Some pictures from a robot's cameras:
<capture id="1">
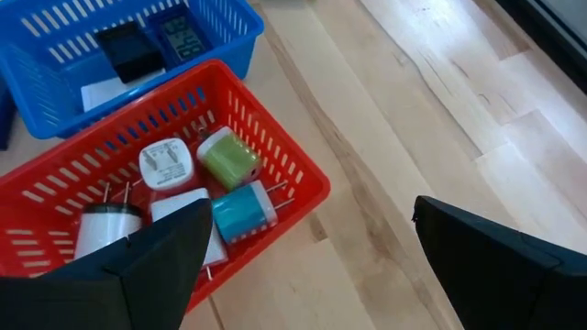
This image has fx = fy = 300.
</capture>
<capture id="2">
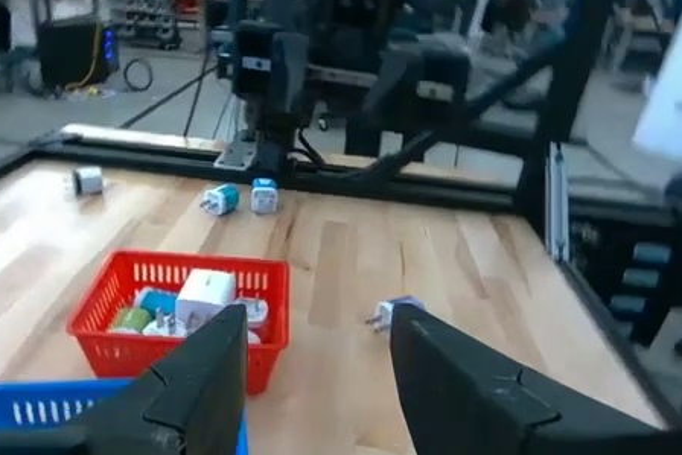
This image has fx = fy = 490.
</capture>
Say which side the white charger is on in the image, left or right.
Left.
